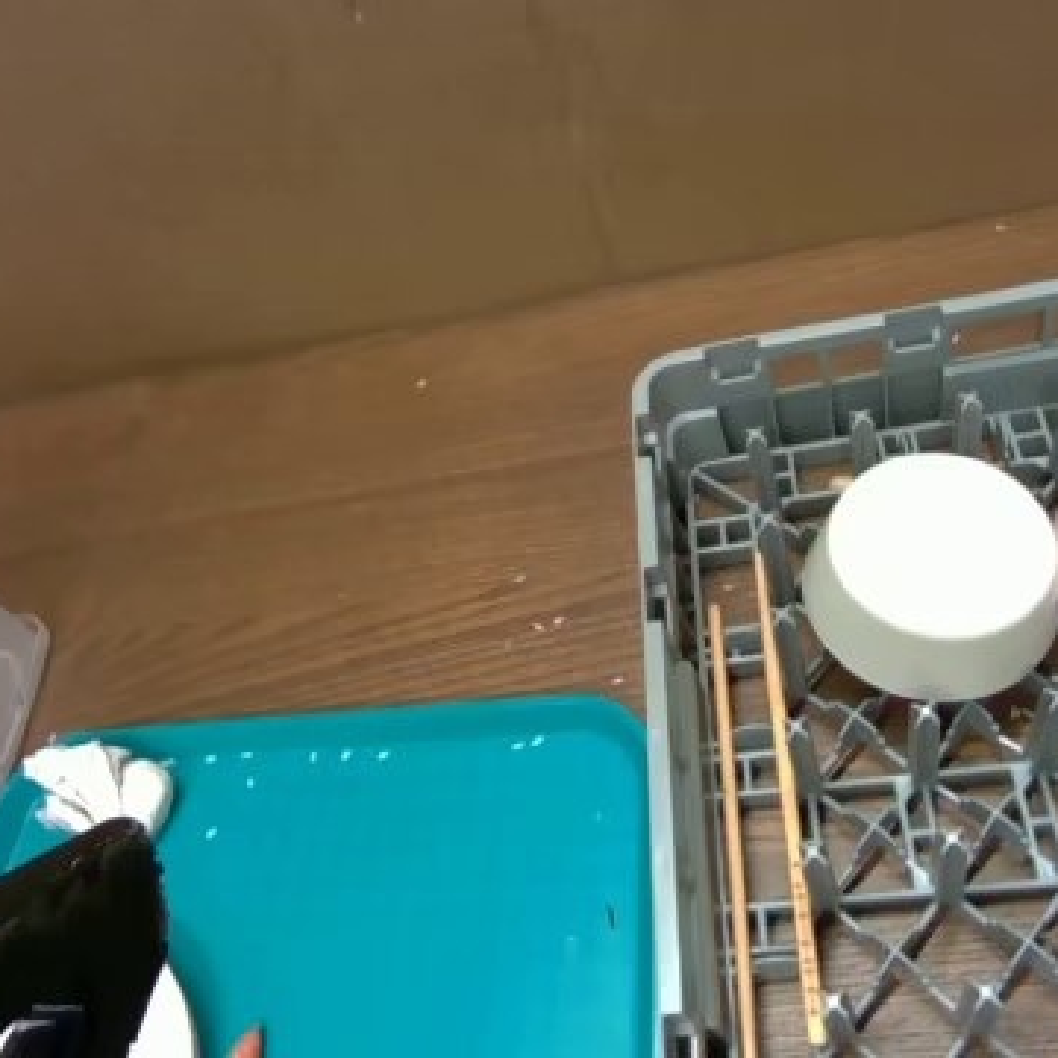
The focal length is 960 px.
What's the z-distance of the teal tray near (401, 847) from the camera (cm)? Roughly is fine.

About 50 centimetres.

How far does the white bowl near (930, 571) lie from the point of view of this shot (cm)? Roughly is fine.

It's about 41 centimetres away.

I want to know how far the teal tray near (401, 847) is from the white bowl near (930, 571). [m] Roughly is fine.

approx 0.31 metres

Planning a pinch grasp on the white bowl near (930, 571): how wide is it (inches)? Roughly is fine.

About 4 inches.

